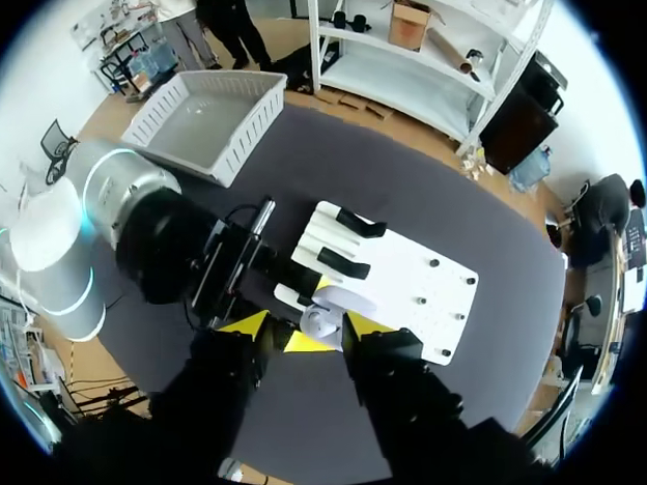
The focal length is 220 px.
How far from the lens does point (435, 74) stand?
1.146m

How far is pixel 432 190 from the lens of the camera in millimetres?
341

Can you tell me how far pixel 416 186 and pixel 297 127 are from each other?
0.239 m

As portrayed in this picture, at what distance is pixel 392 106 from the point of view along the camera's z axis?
1.188 m

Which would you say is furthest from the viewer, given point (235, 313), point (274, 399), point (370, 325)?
point (274, 399)

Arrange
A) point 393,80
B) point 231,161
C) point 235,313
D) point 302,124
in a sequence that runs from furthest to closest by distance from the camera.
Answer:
1. point 393,80
2. point 302,124
3. point 231,161
4. point 235,313

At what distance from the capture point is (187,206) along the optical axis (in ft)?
0.343

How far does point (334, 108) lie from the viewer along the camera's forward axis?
1301mm

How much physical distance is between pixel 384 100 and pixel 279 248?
4.430ft

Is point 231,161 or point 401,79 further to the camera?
point 401,79

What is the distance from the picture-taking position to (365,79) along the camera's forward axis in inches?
47.73

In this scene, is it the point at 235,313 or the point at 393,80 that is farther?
the point at 393,80

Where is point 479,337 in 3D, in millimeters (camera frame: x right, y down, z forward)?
(267, 163, 278)

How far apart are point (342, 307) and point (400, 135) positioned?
1.432 meters

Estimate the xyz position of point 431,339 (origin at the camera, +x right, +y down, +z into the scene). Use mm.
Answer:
(163, 145, 277)

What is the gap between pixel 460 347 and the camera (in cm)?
27.5

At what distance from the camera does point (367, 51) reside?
4.007 feet

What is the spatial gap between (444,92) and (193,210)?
6.178ft

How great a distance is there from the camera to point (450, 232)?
0.322 metres

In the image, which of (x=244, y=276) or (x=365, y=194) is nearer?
(x=244, y=276)

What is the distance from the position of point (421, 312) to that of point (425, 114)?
4.508 ft

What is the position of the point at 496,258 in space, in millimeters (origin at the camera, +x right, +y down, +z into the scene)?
(319, 32, 312)

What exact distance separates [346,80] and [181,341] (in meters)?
1.631
